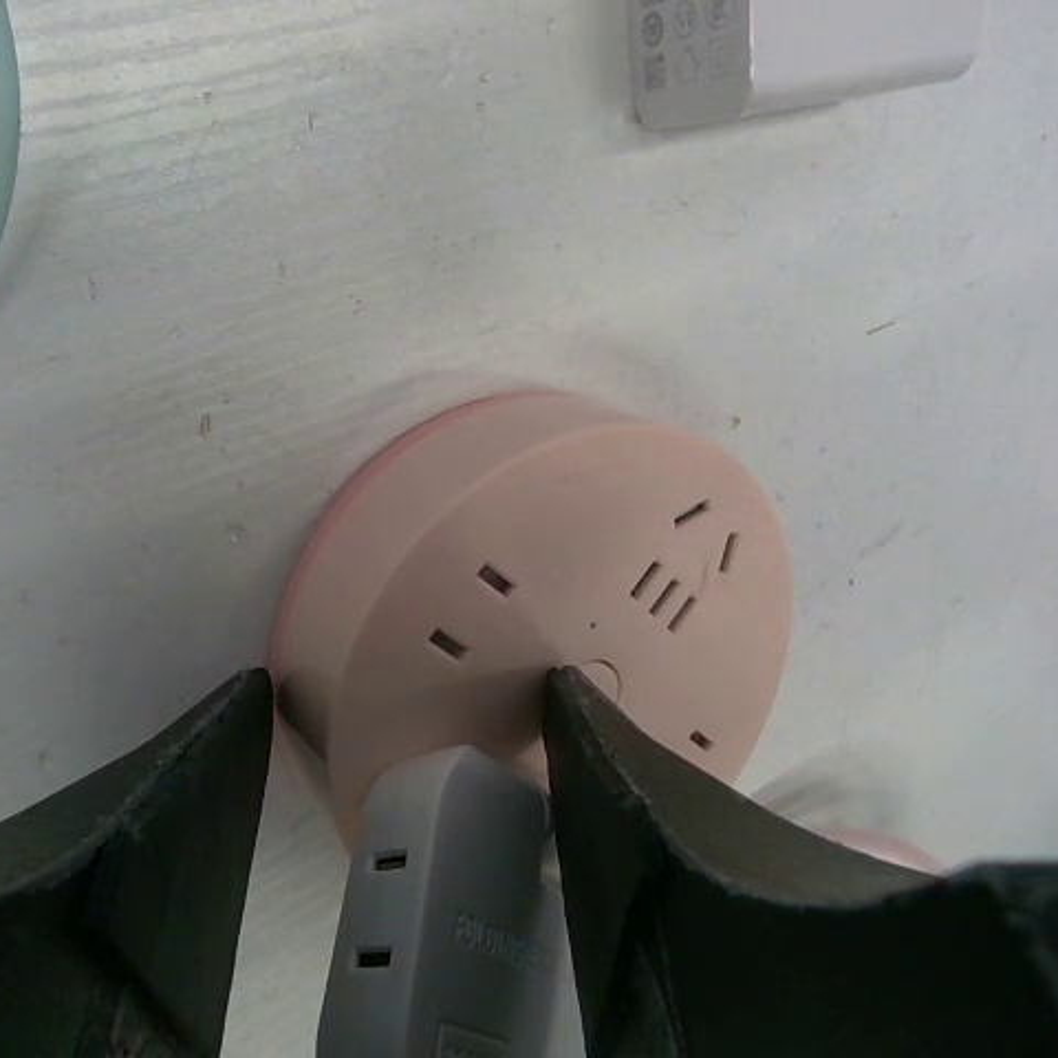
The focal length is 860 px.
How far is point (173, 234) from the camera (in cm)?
12.4
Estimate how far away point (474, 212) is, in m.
0.14
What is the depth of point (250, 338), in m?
0.13
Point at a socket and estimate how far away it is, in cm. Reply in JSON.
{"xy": [532, 534], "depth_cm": 13.4}
